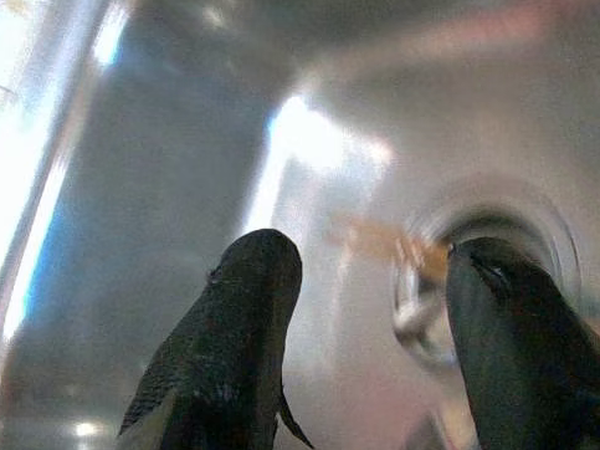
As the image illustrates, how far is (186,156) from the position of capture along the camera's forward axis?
345mm

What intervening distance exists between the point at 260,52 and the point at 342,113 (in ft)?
0.230

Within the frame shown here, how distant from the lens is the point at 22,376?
0.293 m

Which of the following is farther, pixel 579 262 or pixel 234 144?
pixel 234 144

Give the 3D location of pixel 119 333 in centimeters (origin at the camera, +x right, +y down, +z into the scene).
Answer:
(-11.3, 6.8, 32.4)

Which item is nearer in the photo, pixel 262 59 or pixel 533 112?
pixel 533 112

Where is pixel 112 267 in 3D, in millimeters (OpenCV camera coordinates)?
(-118, 27, 324)

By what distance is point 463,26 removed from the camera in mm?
284

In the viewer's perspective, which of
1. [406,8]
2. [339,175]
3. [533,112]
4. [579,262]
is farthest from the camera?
[339,175]

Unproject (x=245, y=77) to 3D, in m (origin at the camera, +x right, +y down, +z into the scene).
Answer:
(-0.038, -0.103, 0.353)

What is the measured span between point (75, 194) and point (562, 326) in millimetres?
301

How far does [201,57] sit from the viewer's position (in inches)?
13.16

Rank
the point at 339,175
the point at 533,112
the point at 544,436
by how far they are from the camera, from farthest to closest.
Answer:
the point at 339,175
the point at 533,112
the point at 544,436

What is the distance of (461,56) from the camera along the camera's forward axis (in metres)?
0.292

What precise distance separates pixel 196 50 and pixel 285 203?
0.393 feet

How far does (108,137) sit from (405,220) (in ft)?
0.621

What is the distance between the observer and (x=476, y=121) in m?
0.282

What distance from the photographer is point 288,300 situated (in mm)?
92

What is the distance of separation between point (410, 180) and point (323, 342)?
0.114m

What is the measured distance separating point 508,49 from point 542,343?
0.248m

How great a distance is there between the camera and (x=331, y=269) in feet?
1.079

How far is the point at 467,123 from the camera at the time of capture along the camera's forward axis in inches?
11.28

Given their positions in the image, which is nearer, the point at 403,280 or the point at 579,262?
the point at 579,262
